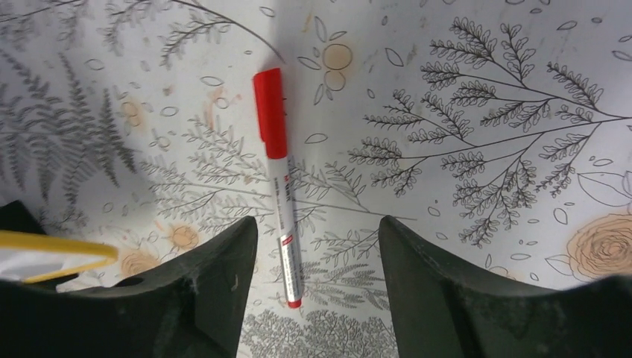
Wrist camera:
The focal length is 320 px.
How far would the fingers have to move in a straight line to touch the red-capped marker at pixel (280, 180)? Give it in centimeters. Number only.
3.4

